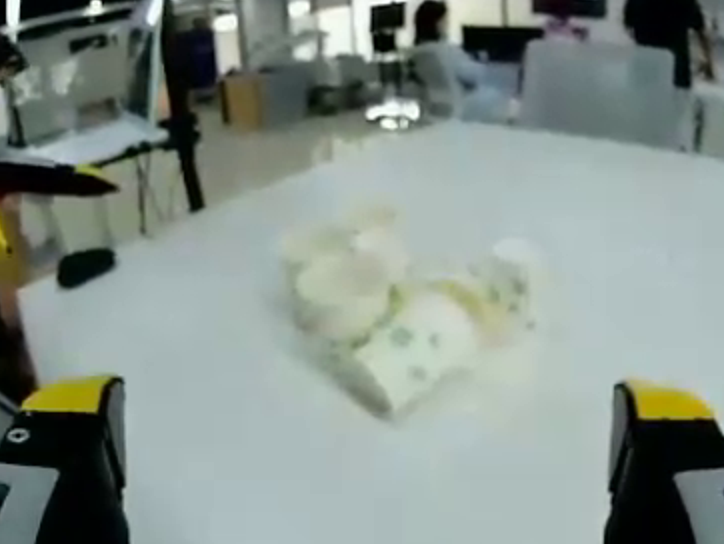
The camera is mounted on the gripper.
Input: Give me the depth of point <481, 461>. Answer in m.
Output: Its depth is about 0.261 meters.
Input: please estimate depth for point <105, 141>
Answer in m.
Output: The camera is 0.621 meters from point <105, 141>.
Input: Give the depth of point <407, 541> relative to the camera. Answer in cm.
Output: Close to 21.6 centimeters.
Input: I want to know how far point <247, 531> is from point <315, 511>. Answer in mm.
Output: roughly 45 millimeters
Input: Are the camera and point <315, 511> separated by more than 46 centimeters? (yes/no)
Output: no
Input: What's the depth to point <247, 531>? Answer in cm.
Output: Close to 22.5 centimeters.
